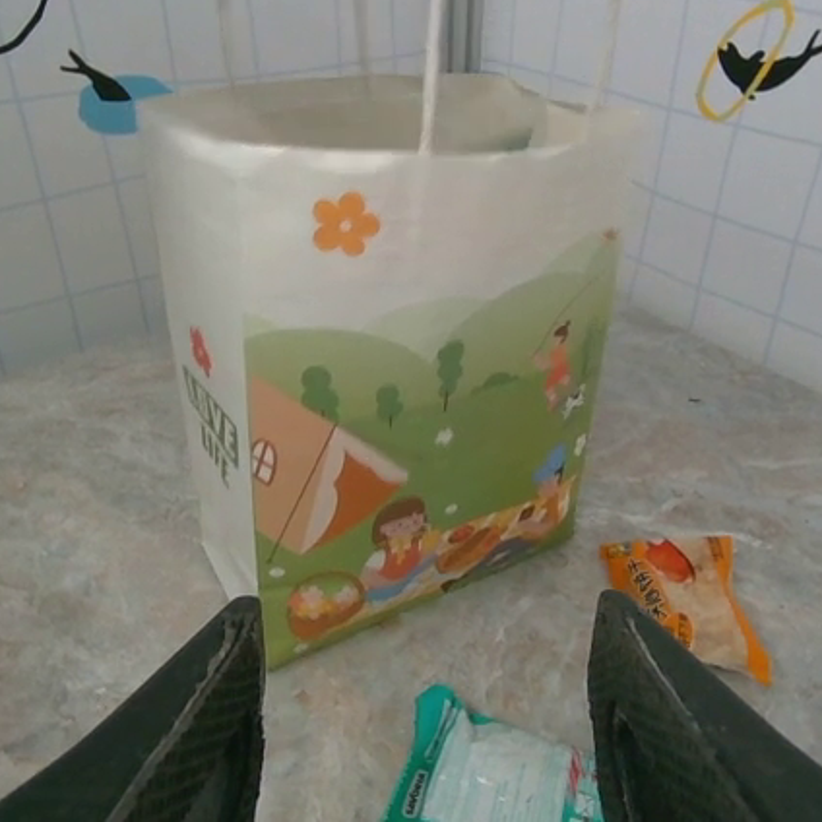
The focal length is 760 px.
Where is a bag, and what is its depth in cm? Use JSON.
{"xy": [388, 249], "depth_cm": 29.1}
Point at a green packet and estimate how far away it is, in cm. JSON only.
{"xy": [477, 768], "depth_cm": 32.4}
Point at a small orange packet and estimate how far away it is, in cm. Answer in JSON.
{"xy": [681, 580], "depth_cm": 42.4}
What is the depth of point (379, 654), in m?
0.41
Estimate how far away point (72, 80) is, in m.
0.64
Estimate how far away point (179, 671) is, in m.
0.07
